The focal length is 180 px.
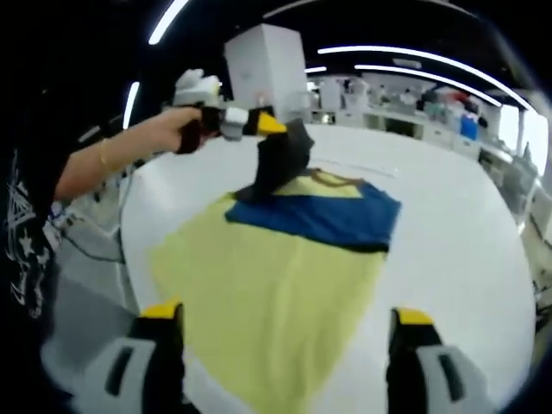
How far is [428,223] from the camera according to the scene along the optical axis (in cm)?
24.6

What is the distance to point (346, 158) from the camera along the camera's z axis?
511mm

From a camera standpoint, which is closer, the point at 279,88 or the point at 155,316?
the point at 155,316

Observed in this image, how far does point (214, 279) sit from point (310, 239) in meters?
0.150

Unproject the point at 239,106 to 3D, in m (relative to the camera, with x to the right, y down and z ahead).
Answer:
(-0.779, -2.089, 2.708)

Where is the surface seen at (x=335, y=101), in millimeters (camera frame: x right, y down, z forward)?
(720, -1646, 1982)

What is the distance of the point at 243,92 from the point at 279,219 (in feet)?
10.469

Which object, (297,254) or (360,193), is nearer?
(297,254)

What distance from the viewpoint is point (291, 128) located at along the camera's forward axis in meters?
0.264

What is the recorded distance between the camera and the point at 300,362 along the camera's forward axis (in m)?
0.135

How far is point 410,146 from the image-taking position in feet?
1.928

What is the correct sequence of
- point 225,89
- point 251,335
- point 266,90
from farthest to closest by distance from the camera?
point 225,89 → point 266,90 → point 251,335

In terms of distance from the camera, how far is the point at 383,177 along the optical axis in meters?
0.392

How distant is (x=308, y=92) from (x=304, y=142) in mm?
2589

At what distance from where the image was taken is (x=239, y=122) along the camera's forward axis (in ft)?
0.714

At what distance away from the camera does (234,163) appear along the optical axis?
0.614m

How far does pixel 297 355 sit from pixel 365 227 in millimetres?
204

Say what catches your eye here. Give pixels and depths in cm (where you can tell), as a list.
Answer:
- blue folded band (319, 216)
- white table (466, 233)
- dark sleeve (278, 159): 28.0 cm
- garment (285, 259): 24.4 cm
